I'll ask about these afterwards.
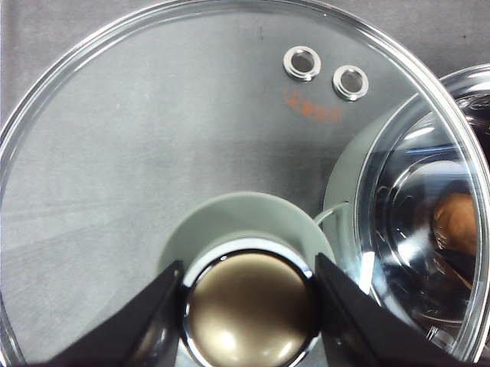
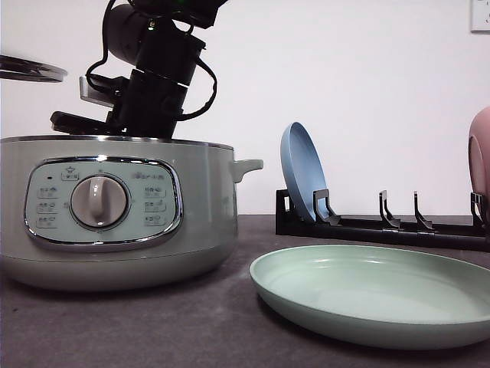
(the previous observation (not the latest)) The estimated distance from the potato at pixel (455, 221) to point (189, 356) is 0.318 m.
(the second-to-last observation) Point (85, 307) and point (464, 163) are 0.401 m apart.
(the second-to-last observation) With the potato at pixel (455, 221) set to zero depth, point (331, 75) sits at 0.095 m.
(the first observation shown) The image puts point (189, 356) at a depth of 0.069 m.
